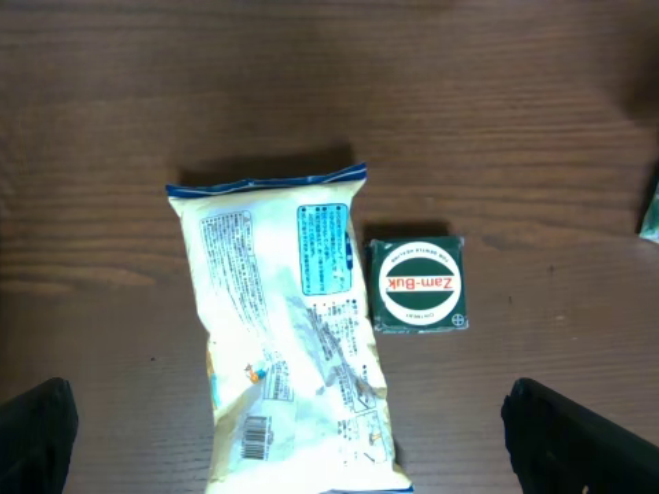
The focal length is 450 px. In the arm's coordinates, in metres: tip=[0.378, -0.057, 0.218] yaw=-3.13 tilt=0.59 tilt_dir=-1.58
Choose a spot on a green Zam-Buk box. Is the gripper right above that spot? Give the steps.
Green Zam-Buk box: pixel (418, 287)
Going straight down, the gripper lands at: (279, 341)
Offset right in the picture ≈ 0.091 m
Offset up in the picture ≈ 0.035 m
Picture right, in the arm's axes = (cos(yaw), sin(yaw)) = (cos(-3.13), sin(-3.13)) = (-1.000, -0.012)
Picture up, in the arm's axes = (-sin(yaw), cos(yaw)) = (0.012, -1.000)
Move = offset right * picture right + offset up * picture up = 0.091 * (-1.000, -0.012) + 0.035 * (0.012, -1.000) = (-0.091, -0.036) m
New position = tip + move = (0.378, -0.057) + (-0.091, -0.036) = (0.287, -0.093) m
Length of the move = sqrt((-0.091)^2 + (-0.036)^2) = 0.098 m
Lined up (within 0.02 m)? 0.098 >= 0.02, so no
